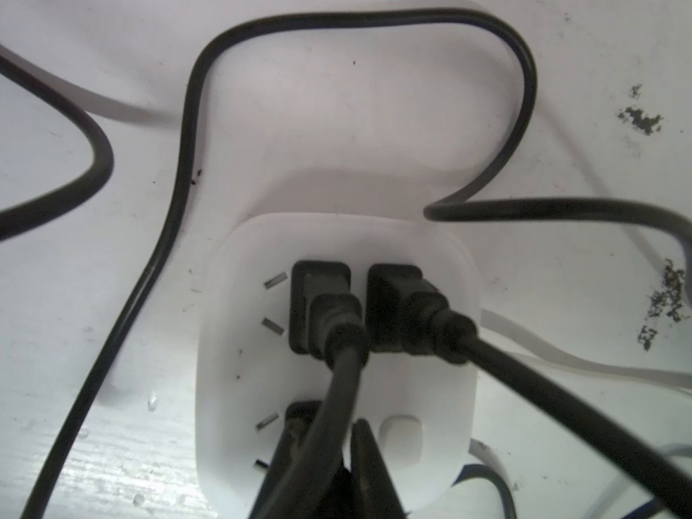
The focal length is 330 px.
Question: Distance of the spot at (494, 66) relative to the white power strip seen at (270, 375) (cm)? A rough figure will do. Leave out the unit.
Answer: 16

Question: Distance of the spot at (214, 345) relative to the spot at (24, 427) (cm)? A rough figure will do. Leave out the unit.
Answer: 8

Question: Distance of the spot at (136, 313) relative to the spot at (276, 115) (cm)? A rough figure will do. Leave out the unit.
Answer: 9

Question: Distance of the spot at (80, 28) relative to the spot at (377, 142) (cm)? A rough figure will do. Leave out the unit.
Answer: 11

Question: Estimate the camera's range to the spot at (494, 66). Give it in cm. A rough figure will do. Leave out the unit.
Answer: 15

